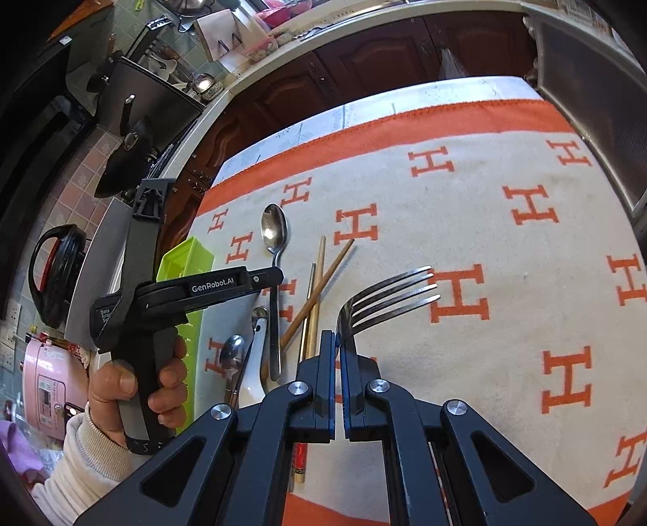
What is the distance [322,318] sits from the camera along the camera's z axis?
221 mm

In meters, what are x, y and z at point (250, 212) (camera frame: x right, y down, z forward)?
(-0.127, -0.098, 0.351)

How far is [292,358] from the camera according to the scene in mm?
220

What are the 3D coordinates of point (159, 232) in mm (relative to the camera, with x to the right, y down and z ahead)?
(-128, -33, 146)

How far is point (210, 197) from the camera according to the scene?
464 millimetres

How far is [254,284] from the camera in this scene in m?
0.217

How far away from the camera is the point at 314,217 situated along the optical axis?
0.278 metres

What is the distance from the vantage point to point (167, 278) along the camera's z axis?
0.366 metres

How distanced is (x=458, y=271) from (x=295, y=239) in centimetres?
17.8

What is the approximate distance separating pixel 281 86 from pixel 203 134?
33.2 centimetres

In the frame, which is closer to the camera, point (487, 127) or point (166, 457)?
point (166, 457)

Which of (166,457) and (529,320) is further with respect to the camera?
(529,320)

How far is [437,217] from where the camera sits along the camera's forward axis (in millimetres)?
204

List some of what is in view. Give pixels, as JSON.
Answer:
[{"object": "fork", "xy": [387, 299]}]

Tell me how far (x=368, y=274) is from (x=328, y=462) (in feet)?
0.548

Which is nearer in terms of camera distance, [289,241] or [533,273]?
[533,273]

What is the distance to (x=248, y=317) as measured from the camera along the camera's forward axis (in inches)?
10.53

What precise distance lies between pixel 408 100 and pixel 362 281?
30.5 centimetres
